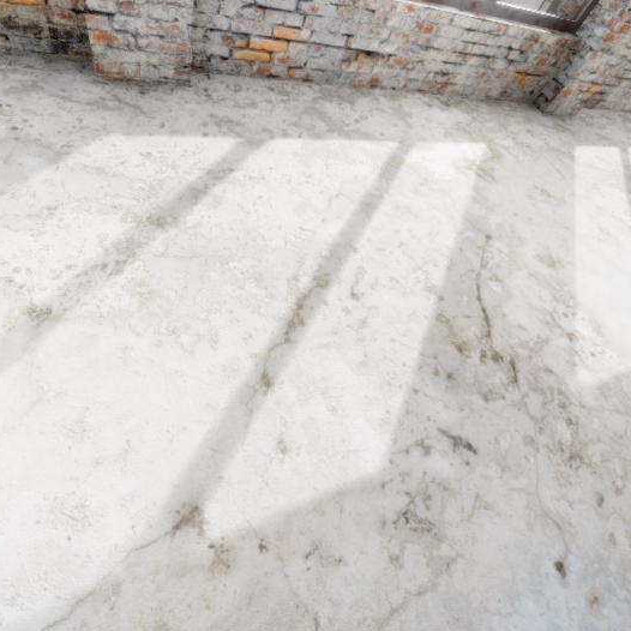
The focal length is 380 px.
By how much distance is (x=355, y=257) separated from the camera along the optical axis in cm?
227

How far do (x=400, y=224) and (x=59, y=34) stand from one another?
2.48 metres

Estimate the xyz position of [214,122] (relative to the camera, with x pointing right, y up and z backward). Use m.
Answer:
(-0.69, 1.32, -2.52)

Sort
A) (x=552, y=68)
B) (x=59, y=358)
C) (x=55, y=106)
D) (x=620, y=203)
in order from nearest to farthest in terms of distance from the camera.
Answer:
(x=59, y=358), (x=55, y=106), (x=620, y=203), (x=552, y=68)

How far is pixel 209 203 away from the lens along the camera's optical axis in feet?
7.07

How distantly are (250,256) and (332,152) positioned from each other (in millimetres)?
1208

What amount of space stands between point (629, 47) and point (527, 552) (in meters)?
4.92

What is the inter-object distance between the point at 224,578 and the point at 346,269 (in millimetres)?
1505

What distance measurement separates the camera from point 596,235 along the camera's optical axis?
126 inches

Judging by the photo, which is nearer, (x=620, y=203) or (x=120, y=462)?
(x=120, y=462)

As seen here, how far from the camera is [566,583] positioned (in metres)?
1.68

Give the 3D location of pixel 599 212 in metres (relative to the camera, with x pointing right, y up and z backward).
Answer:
(2.56, 0.94, -3.41)

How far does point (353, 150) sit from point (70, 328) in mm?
2213

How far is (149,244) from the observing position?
1909 millimetres

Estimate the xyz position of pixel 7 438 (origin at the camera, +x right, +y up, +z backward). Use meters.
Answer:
(-1.07, -0.42, -1.36)

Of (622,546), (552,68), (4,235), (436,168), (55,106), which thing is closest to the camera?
(4,235)

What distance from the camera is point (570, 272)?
9.22ft

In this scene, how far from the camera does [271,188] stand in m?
2.36

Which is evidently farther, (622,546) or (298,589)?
(622,546)

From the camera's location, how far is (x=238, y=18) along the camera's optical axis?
2.54 metres

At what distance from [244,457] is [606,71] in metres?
5.29

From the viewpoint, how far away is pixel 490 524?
1709 mm

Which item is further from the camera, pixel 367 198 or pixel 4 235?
pixel 367 198
